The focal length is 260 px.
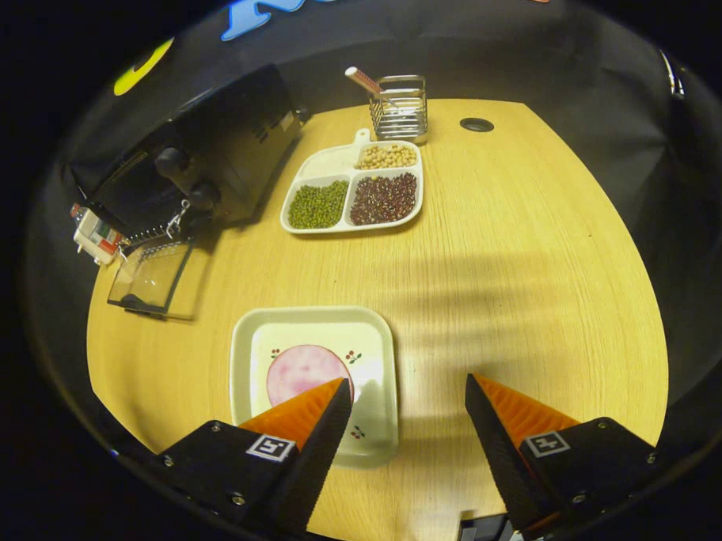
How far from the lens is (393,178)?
0.876 ft

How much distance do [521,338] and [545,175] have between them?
24.4 cm

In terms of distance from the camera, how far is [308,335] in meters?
0.214

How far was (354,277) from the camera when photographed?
232 mm

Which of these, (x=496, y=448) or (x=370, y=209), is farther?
(x=370, y=209)

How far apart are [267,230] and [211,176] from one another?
0.106 m

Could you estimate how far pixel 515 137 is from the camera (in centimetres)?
28.9

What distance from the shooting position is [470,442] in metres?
0.138

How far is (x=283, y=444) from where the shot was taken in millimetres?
69

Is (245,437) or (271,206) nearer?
(245,437)

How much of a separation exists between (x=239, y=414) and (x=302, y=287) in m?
0.156

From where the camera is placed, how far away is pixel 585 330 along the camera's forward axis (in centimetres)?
15.0

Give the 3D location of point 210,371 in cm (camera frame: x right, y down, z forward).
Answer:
(-17.1, 12.1, 22.3)

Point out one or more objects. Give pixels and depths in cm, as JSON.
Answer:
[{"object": "ham slice", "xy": [300, 373], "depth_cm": 19.4}]

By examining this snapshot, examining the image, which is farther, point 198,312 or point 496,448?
point 198,312

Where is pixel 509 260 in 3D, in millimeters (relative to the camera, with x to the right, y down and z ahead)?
(133, -11, 202)

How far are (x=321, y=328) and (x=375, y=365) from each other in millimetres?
60

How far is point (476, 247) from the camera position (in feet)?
0.708
